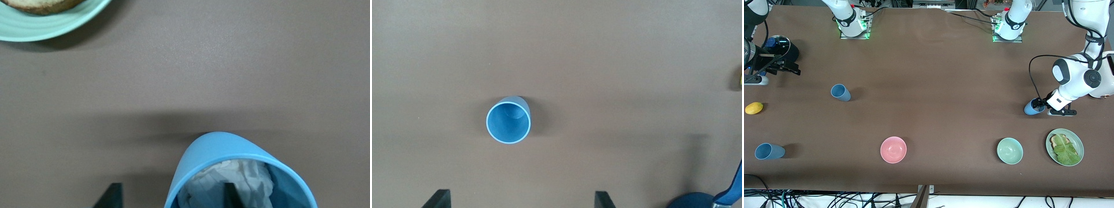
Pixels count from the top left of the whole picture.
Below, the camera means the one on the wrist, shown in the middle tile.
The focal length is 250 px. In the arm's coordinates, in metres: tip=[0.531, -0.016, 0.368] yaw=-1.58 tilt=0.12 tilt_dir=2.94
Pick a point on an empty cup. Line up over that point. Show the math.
Empty cup: pixel (508, 119)
Spot straight below the gripper: (538, 95)
Gap right in the image ≈ -0.063 m
Gap up in the image ≈ -0.051 m
Image right, in the arm's axes = (cos(yaw), sin(yaw)) = (cos(-1.58), sin(-1.58)) = (-0.009, -1.000)
Image up, in the arm's axes = (-sin(yaw), cos(yaw)) = (1.000, -0.009)
Move = gap right * image right + gap up * image up = -0.063 * (-0.009, -1.000) + (-0.051) * (1.000, -0.009) = (-0.050, 0.063) m
Target = tip + move = (0.531, -0.016) + (-0.050, 0.063) = (0.481, 0.047) m
Distance to move = sqrt((-0.050)^2 + 0.063^2) = 0.080 m
Lined up already (within 0.02 m)? 0.080 >= 0.02, so no
